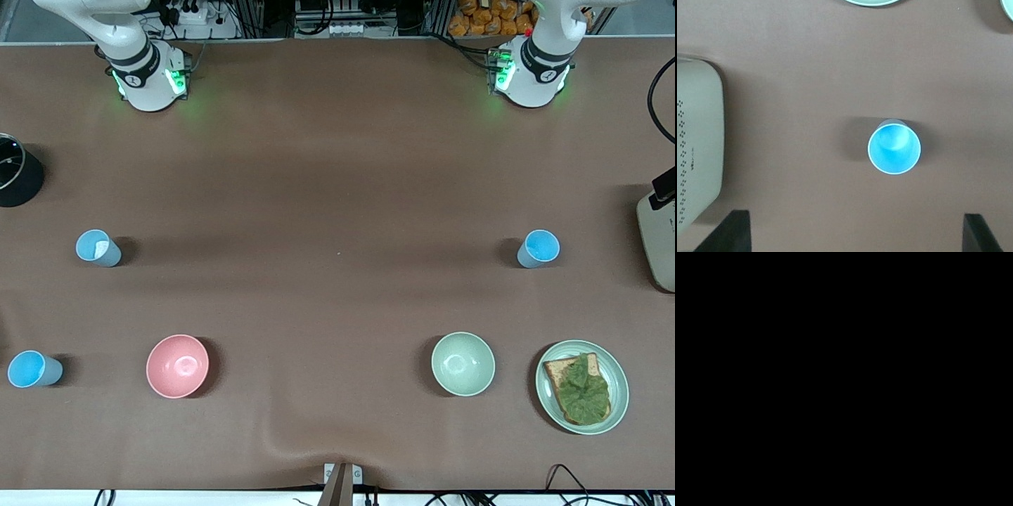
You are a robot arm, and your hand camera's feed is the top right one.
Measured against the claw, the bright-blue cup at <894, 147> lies right.
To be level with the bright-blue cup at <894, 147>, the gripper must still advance 42.6 cm.
